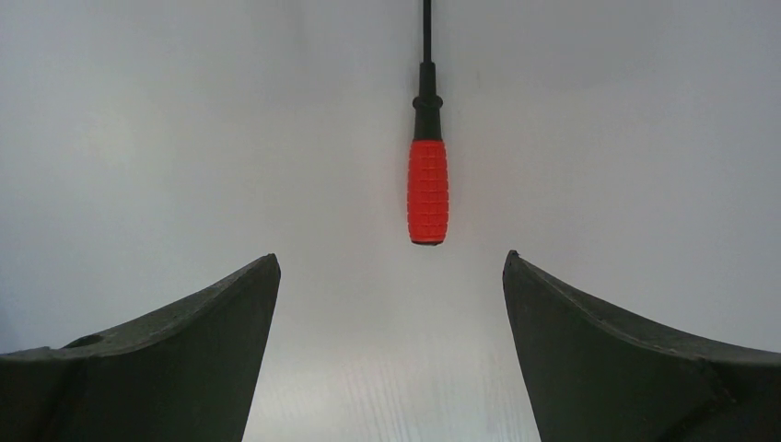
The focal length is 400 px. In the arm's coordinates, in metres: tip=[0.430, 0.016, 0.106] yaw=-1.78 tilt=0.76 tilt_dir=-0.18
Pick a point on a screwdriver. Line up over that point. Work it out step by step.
Screwdriver: at (426, 202)
Going straight down, the gripper lands at: (395, 229)
Offset right in the picture ≈ 0.018 m
Offset up in the picture ≈ 0.018 m
Picture right, in the arm's axes = (cos(yaw), sin(yaw)) = (cos(-1.78), sin(-1.78)) = (-0.208, -0.978)
Picture up, in the arm's axes = (-sin(yaw), cos(yaw)) = (0.978, -0.208)
Move = offset right * picture right + offset up * picture up = 0.018 * (-0.208, -0.978) + 0.018 * (0.978, -0.208) = (0.014, -0.021) m
New position = tip + move = (0.430, 0.016) + (0.014, -0.021) = (0.444, -0.005) m
Length of the move = sqrt(0.014^2 + (-0.021)^2) = 0.025 m
Lined up before moving (within 0.02 m)? 0.025 >= 0.02, so no
